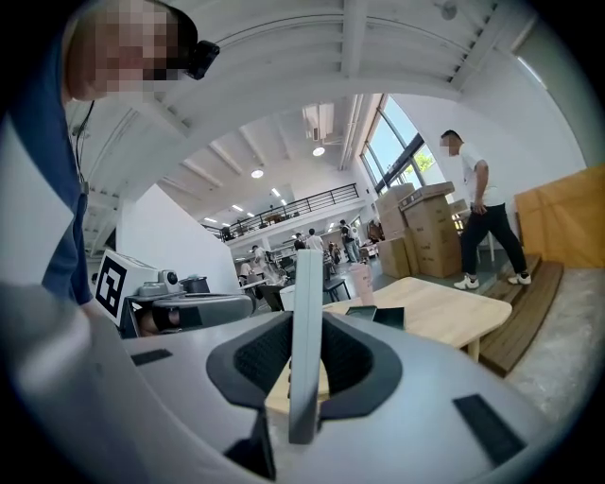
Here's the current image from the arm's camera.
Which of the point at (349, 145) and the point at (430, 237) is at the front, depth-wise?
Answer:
point at (430, 237)
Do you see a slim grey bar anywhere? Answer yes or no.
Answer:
yes
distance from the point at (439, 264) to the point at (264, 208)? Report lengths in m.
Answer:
6.53
